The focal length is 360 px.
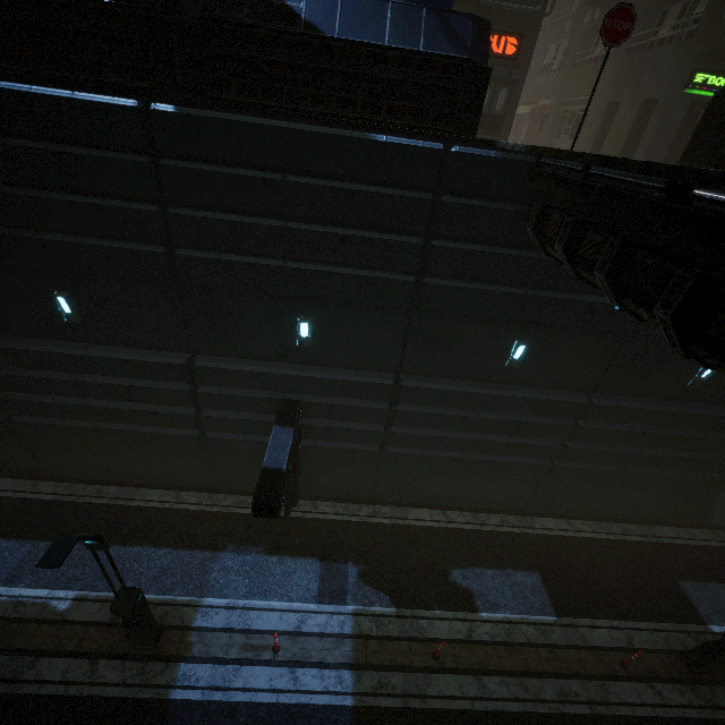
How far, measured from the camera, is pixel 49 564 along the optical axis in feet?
19.0

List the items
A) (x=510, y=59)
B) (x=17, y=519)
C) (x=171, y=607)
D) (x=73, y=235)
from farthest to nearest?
(x=510, y=59), (x=17, y=519), (x=171, y=607), (x=73, y=235)

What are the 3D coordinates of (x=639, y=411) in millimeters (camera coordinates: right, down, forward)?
(8590, 1528, 11242)

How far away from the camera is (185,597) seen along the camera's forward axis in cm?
1059

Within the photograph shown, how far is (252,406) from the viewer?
11102 mm

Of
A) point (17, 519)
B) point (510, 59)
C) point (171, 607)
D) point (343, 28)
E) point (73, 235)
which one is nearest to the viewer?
point (343, 28)

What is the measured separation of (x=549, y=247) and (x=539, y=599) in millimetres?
11094

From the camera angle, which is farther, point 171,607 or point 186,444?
point 186,444

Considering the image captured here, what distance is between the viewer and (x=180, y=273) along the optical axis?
28.8 feet

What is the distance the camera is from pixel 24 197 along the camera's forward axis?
786 cm

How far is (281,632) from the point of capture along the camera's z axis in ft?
33.4

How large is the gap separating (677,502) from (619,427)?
5.74m

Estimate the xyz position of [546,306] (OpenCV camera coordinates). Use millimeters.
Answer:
(4709, -1434, 9273)

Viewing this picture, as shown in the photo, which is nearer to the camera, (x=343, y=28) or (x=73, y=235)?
(x=343, y=28)

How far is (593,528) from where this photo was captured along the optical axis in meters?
14.2

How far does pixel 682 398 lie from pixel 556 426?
3833 millimetres

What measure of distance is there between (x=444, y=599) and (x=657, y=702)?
234 inches

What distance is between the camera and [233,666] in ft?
31.0

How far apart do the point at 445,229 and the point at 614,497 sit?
12.7 metres

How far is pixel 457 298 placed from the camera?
9.16 meters

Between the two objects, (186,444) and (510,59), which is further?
(510,59)

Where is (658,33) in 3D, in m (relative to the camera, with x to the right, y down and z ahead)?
(14.89, -16.54, 18.22)

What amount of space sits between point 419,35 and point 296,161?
10.8ft
